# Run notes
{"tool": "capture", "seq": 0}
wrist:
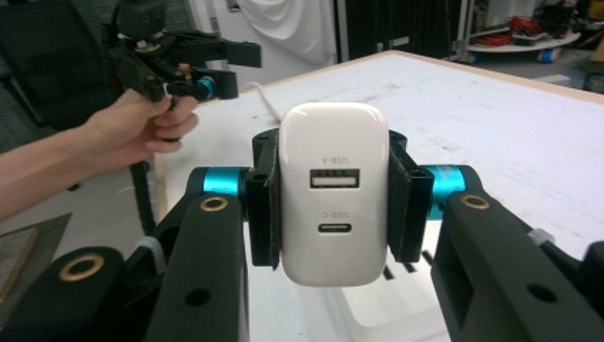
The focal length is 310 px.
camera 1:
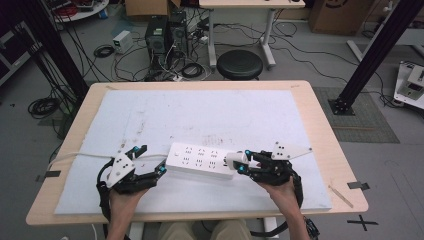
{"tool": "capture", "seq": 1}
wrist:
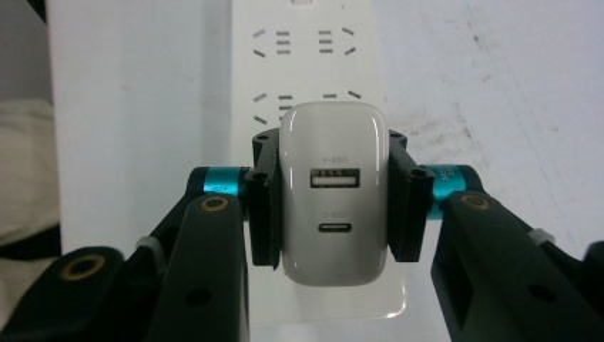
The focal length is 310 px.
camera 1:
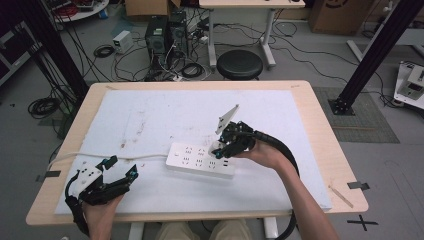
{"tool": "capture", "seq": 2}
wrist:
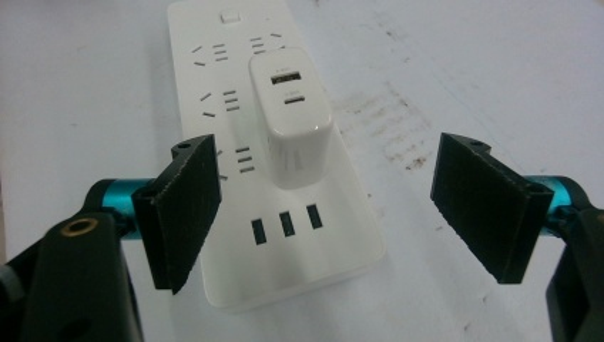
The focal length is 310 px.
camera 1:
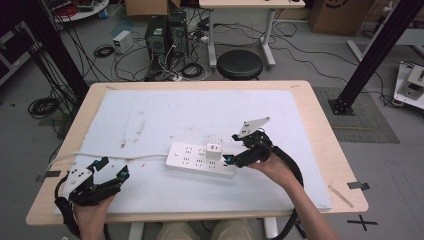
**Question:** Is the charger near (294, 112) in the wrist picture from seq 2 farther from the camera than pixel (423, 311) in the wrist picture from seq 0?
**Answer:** Nope

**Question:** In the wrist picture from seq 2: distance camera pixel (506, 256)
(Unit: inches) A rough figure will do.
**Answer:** 3

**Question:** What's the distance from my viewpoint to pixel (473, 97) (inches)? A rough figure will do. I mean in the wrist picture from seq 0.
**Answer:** 17

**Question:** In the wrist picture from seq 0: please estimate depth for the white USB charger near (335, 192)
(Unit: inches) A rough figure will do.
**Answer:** 4

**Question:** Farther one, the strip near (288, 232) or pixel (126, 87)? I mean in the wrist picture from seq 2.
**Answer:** pixel (126, 87)

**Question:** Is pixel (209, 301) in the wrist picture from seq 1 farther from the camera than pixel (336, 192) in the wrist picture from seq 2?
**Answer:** Nope

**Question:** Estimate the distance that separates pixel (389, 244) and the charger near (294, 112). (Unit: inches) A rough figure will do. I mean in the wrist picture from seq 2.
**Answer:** 4

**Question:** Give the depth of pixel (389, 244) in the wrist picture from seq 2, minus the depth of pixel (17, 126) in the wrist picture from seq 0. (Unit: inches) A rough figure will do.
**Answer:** -64

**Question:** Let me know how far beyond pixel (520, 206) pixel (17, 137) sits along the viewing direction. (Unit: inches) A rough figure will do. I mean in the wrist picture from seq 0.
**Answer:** 62

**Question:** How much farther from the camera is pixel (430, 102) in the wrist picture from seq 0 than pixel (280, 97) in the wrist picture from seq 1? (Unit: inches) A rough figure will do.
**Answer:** 11

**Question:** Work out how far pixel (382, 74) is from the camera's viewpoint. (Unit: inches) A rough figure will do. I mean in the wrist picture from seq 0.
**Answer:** 23

